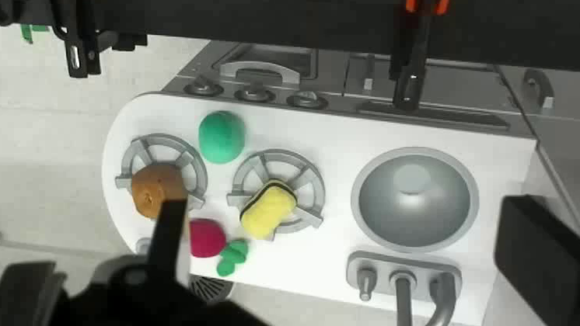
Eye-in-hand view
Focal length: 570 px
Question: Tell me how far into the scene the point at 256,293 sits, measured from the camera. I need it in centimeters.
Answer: 154.8 centimeters.

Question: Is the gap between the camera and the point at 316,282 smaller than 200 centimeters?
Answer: Yes.

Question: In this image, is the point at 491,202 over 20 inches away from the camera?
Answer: Yes.

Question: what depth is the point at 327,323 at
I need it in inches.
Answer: 61.0 inches.

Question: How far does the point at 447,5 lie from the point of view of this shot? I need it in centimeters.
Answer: 44.1 centimeters.

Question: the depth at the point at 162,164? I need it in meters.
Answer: 0.818 meters.

